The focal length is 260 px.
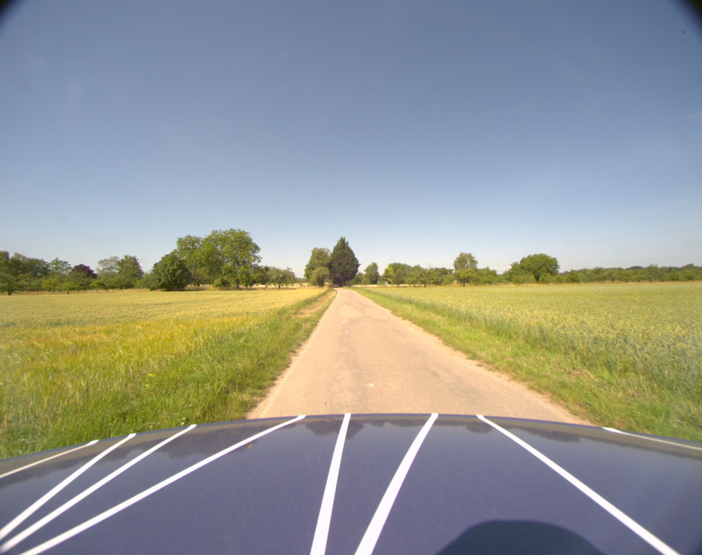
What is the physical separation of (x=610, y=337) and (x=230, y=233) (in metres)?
63.7

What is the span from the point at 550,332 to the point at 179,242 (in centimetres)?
7955

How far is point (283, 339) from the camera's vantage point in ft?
21.7

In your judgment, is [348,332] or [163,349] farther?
[348,332]

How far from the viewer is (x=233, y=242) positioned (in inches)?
2410

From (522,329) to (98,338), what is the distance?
39.4 ft

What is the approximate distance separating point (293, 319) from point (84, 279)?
7608 cm

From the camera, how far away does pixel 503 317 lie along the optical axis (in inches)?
357

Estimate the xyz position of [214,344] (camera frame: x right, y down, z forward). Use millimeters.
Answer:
(-3149, 1547, 5865)

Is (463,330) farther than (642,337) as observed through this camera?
Yes

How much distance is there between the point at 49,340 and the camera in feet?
26.2

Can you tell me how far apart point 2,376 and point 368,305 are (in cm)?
1629

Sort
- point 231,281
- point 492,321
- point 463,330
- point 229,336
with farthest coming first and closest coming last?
point 231,281 > point 463,330 > point 492,321 > point 229,336

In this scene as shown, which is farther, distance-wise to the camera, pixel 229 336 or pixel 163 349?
pixel 229 336

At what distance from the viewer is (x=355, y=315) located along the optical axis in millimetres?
13653

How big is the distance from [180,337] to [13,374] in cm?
291

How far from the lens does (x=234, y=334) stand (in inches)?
275

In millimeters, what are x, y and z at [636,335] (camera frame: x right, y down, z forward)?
(5842, 1184, 5321)

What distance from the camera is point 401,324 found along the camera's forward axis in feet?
33.5

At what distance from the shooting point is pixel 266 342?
19.8ft

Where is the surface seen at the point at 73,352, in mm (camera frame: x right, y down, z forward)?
(-6963, 1867, 6309)

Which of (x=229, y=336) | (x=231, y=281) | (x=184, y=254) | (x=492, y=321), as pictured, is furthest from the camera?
(x=184, y=254)

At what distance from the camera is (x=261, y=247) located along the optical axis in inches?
2542
